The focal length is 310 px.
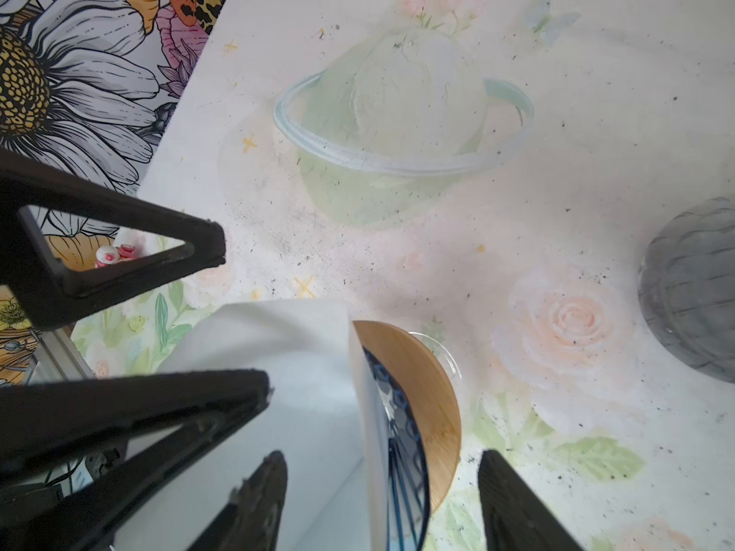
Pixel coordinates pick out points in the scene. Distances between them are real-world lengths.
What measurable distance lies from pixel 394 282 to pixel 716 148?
0.247 meters

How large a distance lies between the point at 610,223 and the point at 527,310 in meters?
0.084

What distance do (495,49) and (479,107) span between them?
5.0 cm

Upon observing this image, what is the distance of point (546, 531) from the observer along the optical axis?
0.191 feet

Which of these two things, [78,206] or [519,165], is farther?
[519,165]

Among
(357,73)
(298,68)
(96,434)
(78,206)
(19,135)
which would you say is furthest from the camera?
(19,135)

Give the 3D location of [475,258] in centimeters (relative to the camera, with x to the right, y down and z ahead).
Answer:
(9.3, -1.2, 26.0)

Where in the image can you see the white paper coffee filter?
[294, 363]

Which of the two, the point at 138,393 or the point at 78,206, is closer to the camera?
the point at 138,393

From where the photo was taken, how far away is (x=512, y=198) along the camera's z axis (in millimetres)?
255

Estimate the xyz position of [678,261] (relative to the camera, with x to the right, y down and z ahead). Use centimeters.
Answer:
(18.4, -0.7, 17.3)

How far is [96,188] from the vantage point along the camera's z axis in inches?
4.66

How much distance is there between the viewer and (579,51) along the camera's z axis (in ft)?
0.823

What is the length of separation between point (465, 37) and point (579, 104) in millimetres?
121

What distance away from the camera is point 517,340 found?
0.238 meters

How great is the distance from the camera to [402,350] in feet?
0.496

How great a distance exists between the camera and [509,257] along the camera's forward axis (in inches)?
9.82

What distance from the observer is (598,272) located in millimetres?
223
